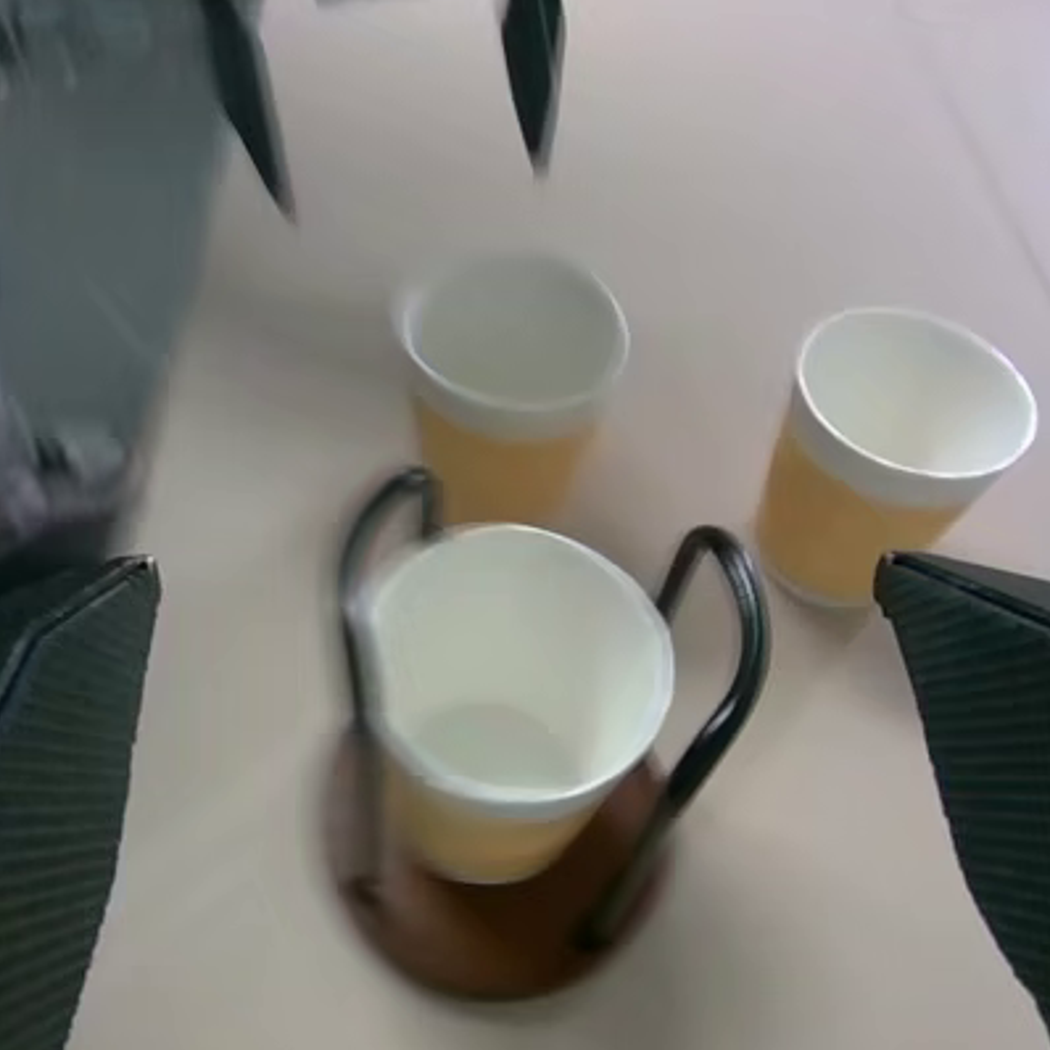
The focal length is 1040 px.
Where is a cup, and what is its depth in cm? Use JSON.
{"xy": [911, 412], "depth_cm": 35.2}
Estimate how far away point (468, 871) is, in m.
0.284
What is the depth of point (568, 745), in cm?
32.6
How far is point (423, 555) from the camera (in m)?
0.261
